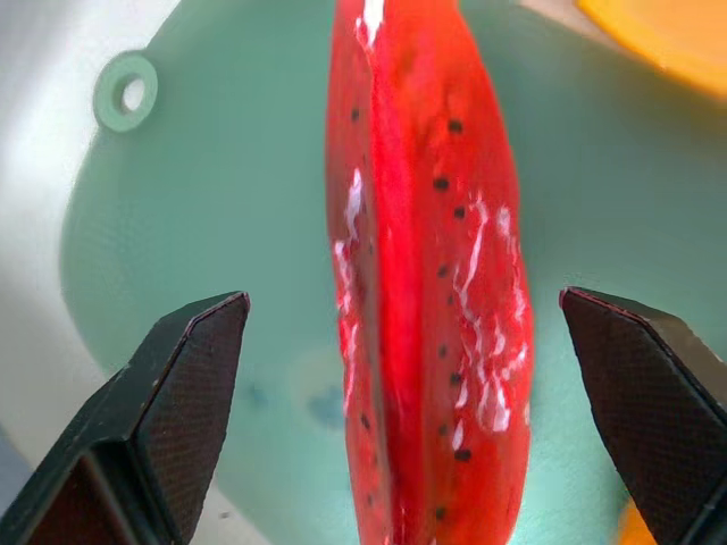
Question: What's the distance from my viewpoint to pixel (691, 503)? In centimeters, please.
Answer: 6.2

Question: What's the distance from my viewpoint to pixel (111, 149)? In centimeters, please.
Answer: 20.2

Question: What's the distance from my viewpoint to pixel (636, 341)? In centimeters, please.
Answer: 7.4

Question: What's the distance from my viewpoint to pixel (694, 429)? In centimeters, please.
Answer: 6.1

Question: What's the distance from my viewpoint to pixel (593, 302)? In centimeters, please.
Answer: 8.8

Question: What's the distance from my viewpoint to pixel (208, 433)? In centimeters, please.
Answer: 7.7

